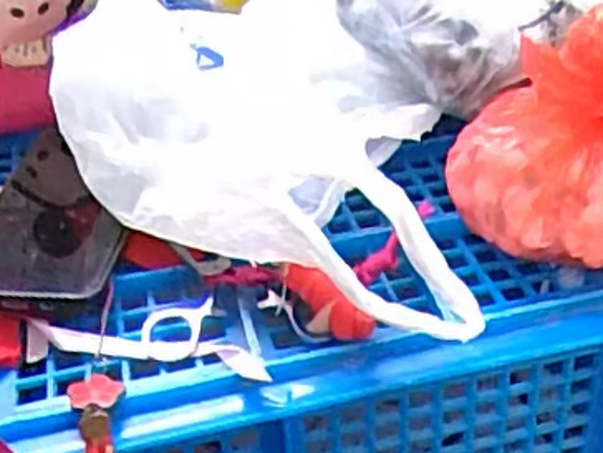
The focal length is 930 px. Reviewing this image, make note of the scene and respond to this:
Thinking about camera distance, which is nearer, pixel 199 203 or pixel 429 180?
pixel 199 203

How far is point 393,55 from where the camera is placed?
1.803ft

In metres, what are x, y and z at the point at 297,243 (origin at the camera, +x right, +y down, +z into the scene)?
(-0.002, 0.008, 0.431)

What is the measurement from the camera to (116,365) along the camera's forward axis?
0.436m

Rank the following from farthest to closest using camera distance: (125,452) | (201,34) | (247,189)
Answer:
(201,34) > (247,189) > (125,452)

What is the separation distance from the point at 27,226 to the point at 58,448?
12.59 inches

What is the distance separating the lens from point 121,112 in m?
0.519

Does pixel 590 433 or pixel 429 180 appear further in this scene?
pixel 429 180

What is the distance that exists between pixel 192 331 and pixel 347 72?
8.37 inches

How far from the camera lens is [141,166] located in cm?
49.2

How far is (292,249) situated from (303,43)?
0.190 metres

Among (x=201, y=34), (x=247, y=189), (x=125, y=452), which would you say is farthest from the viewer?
(x=201, y=34)

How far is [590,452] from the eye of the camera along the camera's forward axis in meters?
0.500

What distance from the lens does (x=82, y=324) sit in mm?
460

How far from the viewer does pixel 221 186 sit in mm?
465

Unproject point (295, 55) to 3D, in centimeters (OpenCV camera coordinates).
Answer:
(-0.3, -10.5, 57.3)

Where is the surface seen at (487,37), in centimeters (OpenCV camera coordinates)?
(10.7, -10.9, 52.9)

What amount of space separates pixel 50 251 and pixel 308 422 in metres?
0.337

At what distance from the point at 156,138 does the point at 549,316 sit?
22.7cm

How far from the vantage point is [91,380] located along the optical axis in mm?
426

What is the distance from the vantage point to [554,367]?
1.488ft

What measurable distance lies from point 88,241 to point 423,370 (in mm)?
347

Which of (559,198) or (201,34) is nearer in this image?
(559,198)
